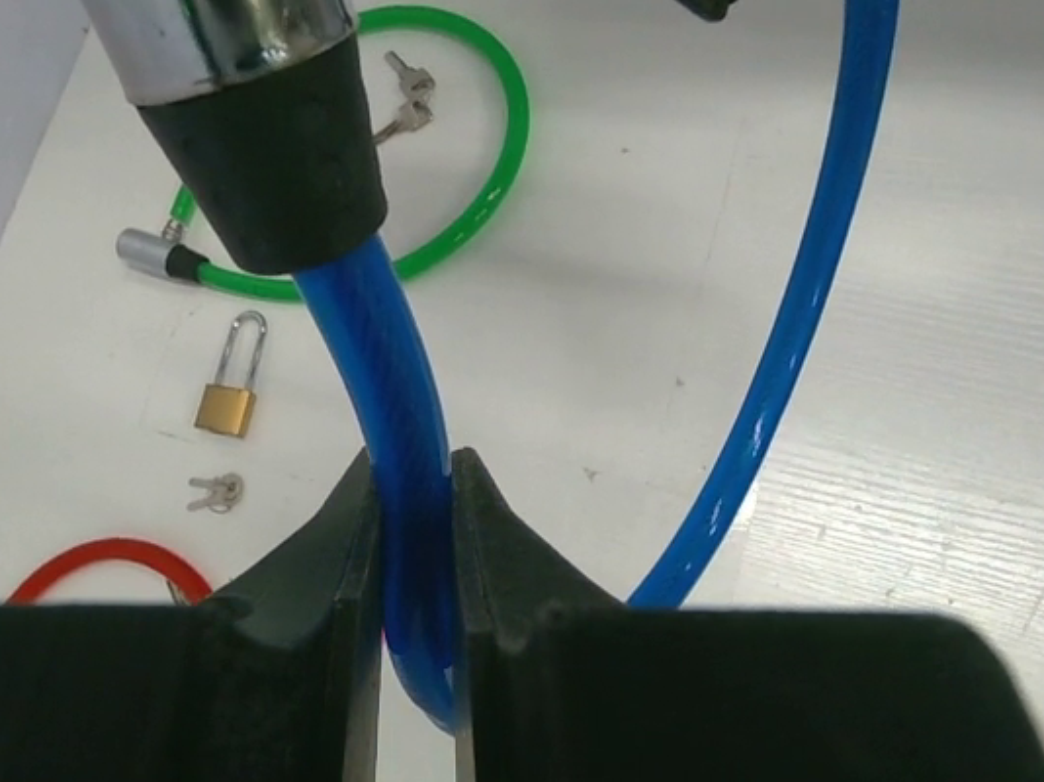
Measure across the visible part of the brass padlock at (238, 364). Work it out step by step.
Physical size ≈ 7.4 cm
Edges: (219, 432), (253, 312)
Apparent size = √((253 - 219)² + (432 - 312)²) = 125 px
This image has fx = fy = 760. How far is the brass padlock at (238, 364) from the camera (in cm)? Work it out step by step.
Depth = focal length · physical size / apparent size = 760 · 7.4 / 125 = 45.0 cm
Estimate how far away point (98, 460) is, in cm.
45.5
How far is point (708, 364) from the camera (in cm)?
36.3
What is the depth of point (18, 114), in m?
0.518
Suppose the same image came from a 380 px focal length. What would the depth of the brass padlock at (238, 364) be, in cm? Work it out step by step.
Depth = focal length · physical size / apparent size = 380 · 7.4 / 125 = 22.5 cm
